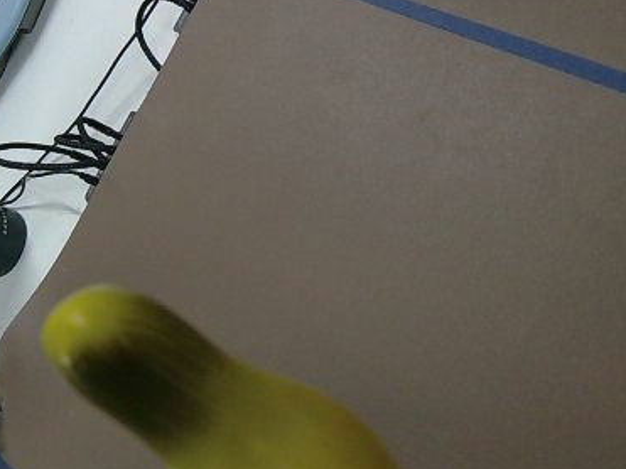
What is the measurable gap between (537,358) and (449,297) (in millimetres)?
52

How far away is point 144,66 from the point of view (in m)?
0.72

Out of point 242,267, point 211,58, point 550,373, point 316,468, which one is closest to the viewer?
point 316,468

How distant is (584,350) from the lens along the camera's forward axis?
37.1 centimetres

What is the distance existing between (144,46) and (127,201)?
0.15 metres

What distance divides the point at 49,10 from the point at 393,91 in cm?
52.6

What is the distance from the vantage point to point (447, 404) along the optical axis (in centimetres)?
39.7

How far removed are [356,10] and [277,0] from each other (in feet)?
0.21

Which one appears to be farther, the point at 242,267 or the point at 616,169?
the point at 242,267

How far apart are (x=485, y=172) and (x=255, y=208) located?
0.15m

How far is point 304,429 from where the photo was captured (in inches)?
4.85

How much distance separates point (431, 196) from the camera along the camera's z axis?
0.43 meters

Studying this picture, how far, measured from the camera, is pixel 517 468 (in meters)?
0.37

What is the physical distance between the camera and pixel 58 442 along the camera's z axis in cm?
52.5

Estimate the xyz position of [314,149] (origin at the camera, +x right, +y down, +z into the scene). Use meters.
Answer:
(0.001, -0.052, 0.472)

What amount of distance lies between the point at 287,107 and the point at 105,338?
388 mm

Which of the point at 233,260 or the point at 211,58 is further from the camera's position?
the point at 211,58

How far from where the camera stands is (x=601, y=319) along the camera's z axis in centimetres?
37.0

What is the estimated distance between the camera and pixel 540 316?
384 millimetres

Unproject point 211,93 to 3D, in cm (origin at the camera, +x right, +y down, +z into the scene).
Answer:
(-6.9, -9.7, 52.5)

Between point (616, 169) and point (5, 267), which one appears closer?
point (616, 169)

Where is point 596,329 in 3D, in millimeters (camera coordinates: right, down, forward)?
(128, 43, 370)

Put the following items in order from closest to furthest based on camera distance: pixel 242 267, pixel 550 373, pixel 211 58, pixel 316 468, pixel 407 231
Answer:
1. pixel 316 468
2. pixel 550 373
3. pixel 407 231
4. pixel 242 267
5. pixel 211 58
